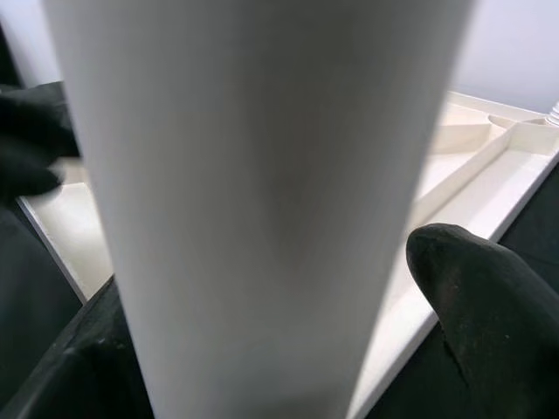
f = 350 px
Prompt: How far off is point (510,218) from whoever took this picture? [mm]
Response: 268mm

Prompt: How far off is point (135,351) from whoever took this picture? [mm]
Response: 62mm

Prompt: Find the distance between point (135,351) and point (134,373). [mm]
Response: 4mm

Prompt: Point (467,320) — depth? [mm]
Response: 70mm

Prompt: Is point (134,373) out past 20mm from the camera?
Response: yes

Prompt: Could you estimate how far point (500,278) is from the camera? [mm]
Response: 66mm

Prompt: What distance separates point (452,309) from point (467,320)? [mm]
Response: 6mm

